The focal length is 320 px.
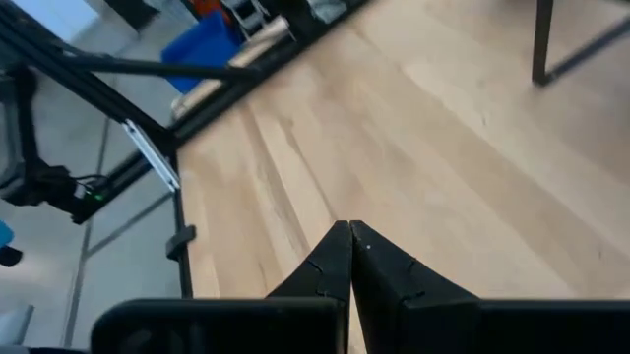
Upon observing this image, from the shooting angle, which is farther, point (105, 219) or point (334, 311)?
point (105, 219)

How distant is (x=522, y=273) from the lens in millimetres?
273

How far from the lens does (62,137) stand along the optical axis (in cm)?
324.5

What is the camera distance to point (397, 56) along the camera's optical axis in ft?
1.580

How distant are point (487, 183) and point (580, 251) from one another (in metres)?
0.094

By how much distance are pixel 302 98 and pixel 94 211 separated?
0.522 metres

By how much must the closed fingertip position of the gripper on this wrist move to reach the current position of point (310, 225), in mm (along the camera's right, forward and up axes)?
(-18, 293, -41)

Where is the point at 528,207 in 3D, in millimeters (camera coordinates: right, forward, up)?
(199, 296, -28)

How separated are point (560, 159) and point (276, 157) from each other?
35.6 cm

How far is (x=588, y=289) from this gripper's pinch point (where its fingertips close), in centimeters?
25.5

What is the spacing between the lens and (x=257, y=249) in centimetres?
42.3

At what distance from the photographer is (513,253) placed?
0.931ft

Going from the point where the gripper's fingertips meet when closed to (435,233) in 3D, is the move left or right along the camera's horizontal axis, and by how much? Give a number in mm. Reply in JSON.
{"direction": "right", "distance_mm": 112}

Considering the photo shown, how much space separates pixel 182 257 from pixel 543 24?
0.528 metres

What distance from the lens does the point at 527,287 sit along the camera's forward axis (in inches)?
10.48

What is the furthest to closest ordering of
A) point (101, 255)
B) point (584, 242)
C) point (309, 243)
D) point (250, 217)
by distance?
1. point (101, 255)
2. point (250, 217)
3. point (309, 243)
4. point (584, 242)

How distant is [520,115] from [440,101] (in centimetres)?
9.2

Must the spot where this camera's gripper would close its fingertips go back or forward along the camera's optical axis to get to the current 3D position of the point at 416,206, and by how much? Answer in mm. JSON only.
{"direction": "forward", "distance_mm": 240}

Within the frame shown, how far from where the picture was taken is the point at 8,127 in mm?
588

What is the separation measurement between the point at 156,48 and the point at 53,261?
1.987 m

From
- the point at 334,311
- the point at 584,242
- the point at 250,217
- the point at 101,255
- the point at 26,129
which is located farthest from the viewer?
the point at 101,255

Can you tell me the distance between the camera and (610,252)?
0.829 ft

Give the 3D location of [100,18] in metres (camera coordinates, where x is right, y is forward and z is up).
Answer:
(-2.776, 4.063, 2.072)

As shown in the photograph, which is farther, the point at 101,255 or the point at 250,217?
the point at 101,255

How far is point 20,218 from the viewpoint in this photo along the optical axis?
122.15 inches

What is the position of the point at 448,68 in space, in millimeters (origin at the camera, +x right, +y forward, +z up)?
(177, 423, 148)

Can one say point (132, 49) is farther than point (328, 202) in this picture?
Yes
